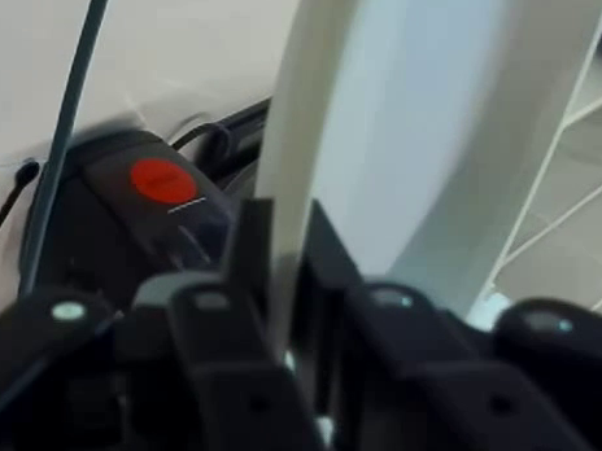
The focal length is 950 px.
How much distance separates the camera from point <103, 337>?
11.7cm
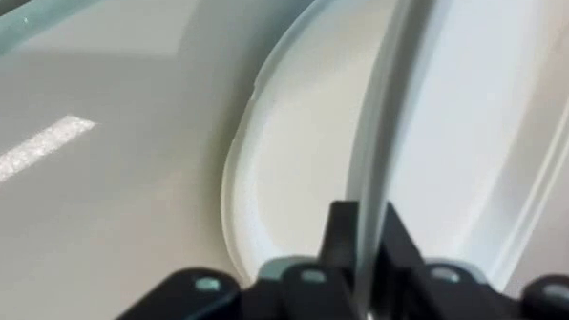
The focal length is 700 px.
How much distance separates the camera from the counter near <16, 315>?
32.0cm
